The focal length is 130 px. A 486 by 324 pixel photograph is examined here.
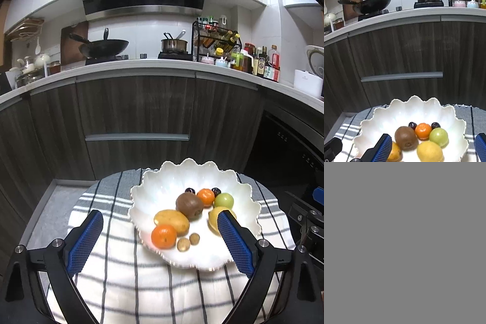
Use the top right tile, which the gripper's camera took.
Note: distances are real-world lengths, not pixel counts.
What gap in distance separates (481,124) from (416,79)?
0.542m

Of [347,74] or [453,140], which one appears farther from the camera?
[347,74]

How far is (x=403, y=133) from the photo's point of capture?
30.1 cm

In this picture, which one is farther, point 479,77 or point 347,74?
point 347,74

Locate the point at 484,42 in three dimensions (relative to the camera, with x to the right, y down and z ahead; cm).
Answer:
(42.7, -23.2, 60.7)

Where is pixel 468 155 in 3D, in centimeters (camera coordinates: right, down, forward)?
(15.2, 18.3, 25.7)

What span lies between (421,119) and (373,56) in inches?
22.95

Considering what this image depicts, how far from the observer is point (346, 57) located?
0.866 m

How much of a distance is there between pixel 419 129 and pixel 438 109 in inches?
3.34

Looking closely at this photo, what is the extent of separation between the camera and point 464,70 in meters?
0.723

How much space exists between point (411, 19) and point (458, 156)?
2.182 ft

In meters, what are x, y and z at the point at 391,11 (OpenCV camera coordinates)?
(-0.165, -0.691, 1.170)

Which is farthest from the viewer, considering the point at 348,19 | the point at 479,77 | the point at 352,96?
the point at 348,19

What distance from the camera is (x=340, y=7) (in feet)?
3.975

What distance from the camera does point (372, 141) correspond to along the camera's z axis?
334mm

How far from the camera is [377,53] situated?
806 mm

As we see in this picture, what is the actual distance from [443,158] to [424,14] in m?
0.635

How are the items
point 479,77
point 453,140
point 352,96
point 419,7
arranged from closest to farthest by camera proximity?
point 453,140
point 479,77
point 419,7
point 352,96

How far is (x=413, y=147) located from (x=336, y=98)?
1048 millimetres

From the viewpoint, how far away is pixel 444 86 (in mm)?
811

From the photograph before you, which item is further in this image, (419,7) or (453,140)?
(419,7)

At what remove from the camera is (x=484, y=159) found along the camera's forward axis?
0.240 feet

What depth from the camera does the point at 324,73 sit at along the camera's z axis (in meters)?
0.987
